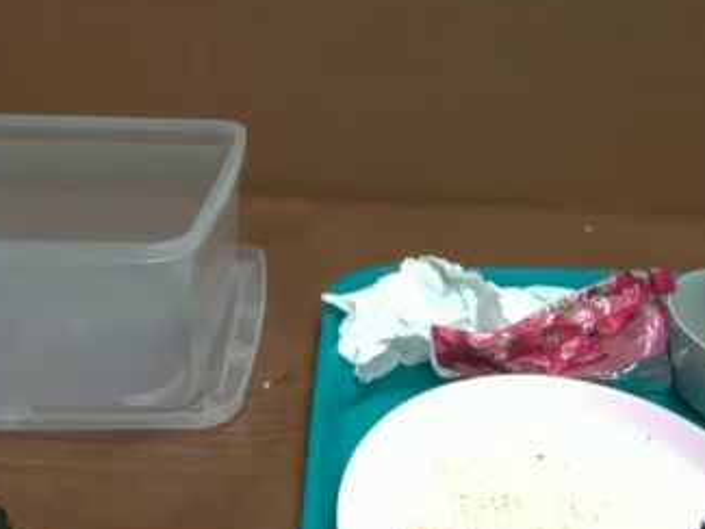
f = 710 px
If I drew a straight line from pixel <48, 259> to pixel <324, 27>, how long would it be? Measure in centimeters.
33.5

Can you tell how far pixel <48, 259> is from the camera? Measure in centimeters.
30.2

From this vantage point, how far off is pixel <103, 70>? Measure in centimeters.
59.6

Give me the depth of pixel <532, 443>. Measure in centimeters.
33.9

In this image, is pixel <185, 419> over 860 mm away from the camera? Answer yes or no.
No

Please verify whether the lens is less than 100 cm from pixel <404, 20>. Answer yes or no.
Yes

